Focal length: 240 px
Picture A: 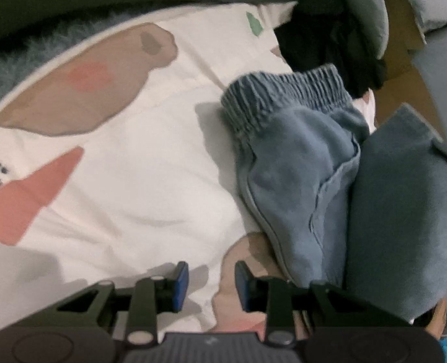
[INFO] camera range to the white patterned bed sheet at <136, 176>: 17.6 centimeters.
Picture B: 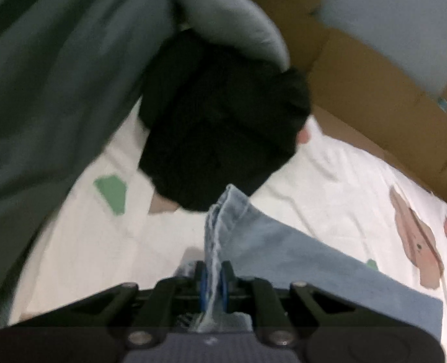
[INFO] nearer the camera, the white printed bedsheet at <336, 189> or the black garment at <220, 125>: The black garment.
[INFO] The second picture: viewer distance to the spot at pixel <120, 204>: 25.5 centimeters.
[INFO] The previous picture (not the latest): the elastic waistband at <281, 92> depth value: 20.2 centimeters.
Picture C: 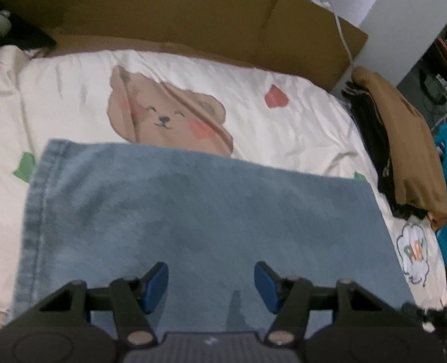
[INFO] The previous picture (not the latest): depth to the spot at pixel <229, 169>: 28.9 centimeters.
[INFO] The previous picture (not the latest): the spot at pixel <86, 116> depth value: 22.3 centimeters.
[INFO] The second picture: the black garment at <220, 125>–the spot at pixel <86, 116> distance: 15.6 centimeters.
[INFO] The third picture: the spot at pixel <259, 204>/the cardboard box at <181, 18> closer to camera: The spot at pixel <259, 204>.
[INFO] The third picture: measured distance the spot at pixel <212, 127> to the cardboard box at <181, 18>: 34.2 centimeters.
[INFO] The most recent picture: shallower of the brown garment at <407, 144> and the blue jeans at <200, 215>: The blue jeans.
